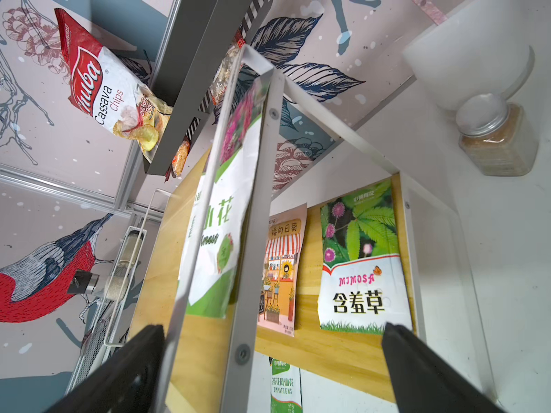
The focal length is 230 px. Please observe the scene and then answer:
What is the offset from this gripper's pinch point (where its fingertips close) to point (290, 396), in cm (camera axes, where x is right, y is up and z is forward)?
(3.0, -31.2, 38.2)

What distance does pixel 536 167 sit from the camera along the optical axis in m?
0.287

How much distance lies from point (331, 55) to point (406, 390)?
0.550 m

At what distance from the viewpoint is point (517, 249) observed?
28.0 centimetres

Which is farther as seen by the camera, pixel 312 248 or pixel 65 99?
pixel 65 99

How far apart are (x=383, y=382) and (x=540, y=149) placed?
0.324 meters

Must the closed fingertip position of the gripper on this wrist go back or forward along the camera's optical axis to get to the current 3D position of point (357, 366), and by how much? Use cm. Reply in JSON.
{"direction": "forward", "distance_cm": 12.5}

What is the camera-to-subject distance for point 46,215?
69.9cm

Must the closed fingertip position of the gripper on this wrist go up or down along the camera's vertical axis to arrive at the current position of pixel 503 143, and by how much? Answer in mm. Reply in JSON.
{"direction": "up", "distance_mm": 113}

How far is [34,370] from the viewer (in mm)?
574

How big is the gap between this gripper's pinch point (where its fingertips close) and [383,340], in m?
0.046

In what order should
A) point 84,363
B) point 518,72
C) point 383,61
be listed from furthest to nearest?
point 84,363 > point 383,61 > point 518,72

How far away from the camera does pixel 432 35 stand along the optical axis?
0.252m

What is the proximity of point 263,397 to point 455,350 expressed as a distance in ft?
1.391

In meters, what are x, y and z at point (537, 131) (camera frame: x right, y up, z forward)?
(0.331, 0.089, 0.296)

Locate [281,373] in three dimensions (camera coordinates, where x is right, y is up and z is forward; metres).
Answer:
(0.013, -0.342, 0.511)

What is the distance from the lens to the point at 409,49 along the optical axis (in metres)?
0.275

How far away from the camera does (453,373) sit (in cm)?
6.7

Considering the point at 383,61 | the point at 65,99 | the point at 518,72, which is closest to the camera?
the point at 518,72

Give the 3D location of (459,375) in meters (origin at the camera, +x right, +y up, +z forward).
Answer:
(0.052, -0.044, 0.066)

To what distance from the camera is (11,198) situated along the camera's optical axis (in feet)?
2.189

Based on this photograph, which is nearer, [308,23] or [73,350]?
[308,23]

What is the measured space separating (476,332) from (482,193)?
16.9cm

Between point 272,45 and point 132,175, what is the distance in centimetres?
50.5

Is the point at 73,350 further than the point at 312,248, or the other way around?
the point at 73,350

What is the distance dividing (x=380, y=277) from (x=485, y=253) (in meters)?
0.185

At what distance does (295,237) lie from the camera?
0.350 metres
